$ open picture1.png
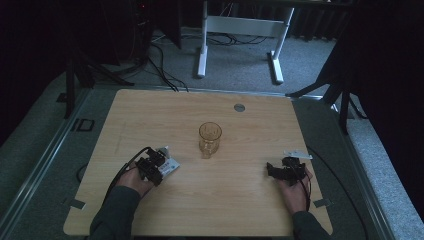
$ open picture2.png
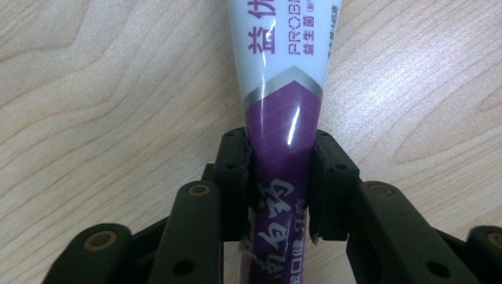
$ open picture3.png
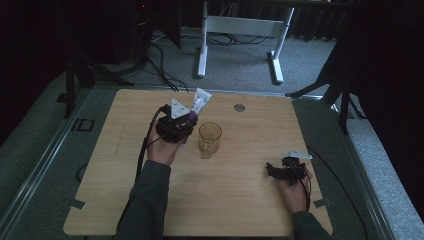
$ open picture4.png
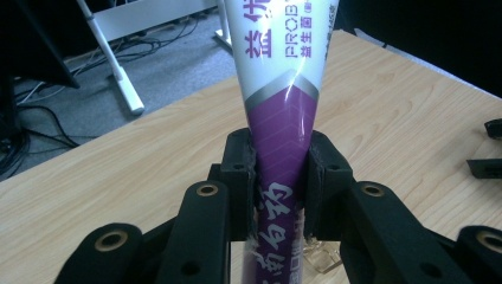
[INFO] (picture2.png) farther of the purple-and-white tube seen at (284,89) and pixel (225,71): Pixel (225,71)
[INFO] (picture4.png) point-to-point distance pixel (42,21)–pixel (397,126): 2.121 metres
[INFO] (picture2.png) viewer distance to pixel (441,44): 0.100 metres
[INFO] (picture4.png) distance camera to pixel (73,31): 1.730 metres
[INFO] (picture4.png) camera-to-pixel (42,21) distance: 1.625 metres
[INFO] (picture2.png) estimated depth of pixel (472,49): 0.101 metres
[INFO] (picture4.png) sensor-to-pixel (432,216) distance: 0.287 metres
